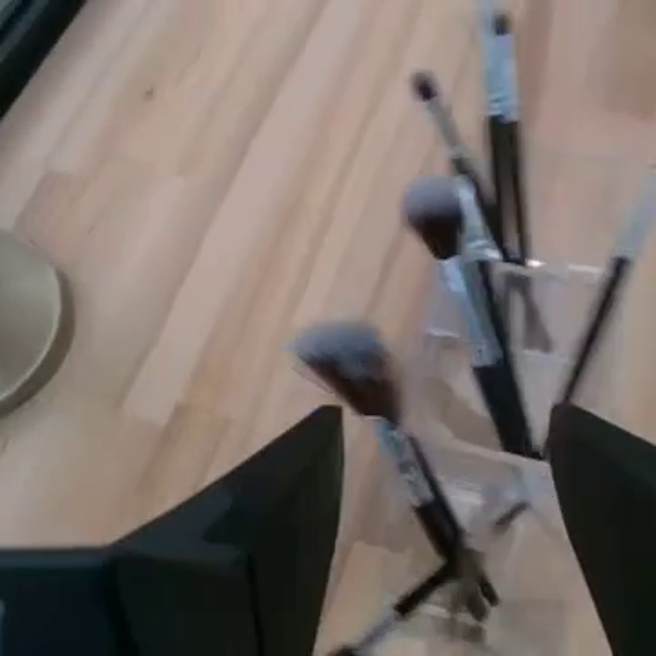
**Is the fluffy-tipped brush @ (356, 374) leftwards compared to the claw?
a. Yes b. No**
a. Yes

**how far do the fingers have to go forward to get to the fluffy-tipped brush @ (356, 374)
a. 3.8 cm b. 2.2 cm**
a. 3.8 cm

